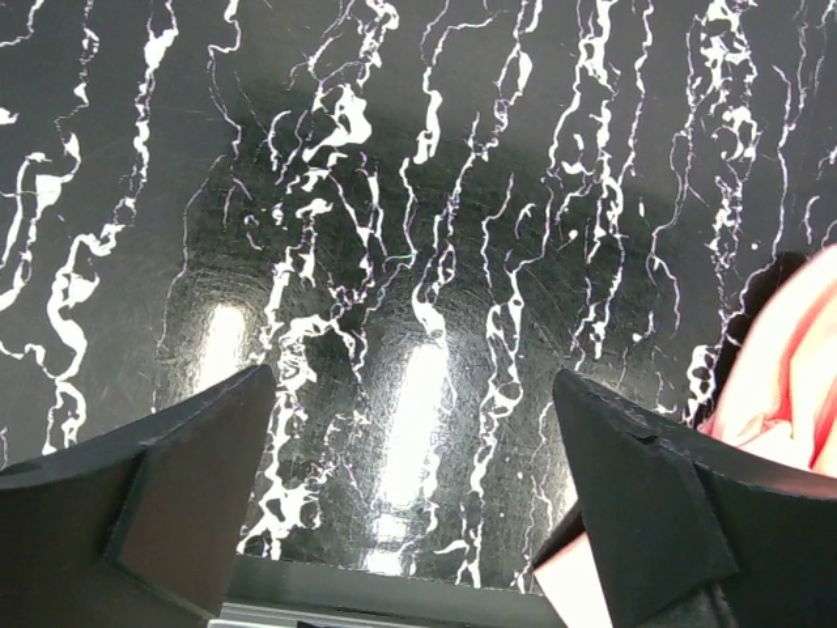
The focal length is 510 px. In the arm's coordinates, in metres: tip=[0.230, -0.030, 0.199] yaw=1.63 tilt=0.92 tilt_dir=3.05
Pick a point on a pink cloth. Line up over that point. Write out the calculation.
Pink cloth: pixel (777, 404)
Where the gripper would land: (359, 358)
Offset right in the image ≈ 0.317 m
Offset up in the image ≈ -0.033 m
Image right, in the arm's axes = (cos(yaw), sin(yaw)) = (cos(1.63), sin(1.63)) = (-0.059, 0.998)
Image up, in the arm's axes = (-sin(yaw), cos(yaw)) = (-0.998, -0.059)
Move = offset right × image right + offset up × image up = 0.317 × (-0.059, 0.998) + (-0.033) × (-0.998, -0.059) = (0.014, 0.318) m
New position = tip + move = (0.230, -0.030) + (0.014, 0.318) = (0.244, 0.288) m
Distance to move = √(0.014² + 0.318²) = 0.318 m
Lined up before moving (within 0.02 m)? 0.318 ≥ 0.02, so no
